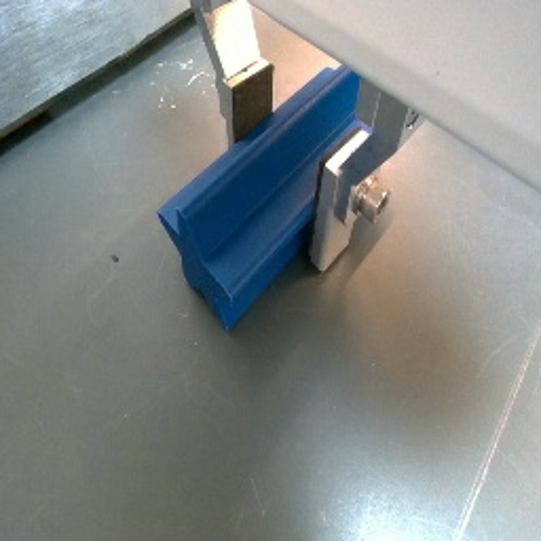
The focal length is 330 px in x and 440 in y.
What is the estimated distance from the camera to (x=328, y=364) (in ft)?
0.400

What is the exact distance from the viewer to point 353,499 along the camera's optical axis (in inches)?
4.00

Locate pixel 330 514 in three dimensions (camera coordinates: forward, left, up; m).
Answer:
(0.100, -0.020, -0.055)

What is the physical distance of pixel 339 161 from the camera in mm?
115

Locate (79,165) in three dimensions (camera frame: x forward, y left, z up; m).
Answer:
(0.180, 0.101, 0.044)

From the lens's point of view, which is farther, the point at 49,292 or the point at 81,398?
the point at 49,292

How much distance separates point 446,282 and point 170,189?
132 mm

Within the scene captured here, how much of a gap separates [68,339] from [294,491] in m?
0.098

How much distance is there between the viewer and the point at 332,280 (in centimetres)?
13.9

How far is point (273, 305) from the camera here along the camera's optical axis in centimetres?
13.4

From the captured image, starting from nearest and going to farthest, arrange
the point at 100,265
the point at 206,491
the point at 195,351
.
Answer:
1. the point at 206,491
2. the point at 195,351
3. the point at 100,265

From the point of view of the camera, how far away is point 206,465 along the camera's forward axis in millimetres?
108

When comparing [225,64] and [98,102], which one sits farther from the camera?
[98,102]

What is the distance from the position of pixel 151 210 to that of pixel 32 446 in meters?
0.087

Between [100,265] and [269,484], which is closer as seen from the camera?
[269,484]

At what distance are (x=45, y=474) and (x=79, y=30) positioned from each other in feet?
0.632

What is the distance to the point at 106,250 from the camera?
5.96 inches

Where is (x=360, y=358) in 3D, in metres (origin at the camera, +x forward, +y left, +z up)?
(0.122, -0.036, -0.024)

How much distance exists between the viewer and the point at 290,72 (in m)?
0.212

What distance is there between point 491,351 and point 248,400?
0.297ft

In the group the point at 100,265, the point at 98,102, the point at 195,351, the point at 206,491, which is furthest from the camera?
the point at 98,102

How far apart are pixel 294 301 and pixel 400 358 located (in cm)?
4.3

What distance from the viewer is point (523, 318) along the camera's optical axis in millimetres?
127
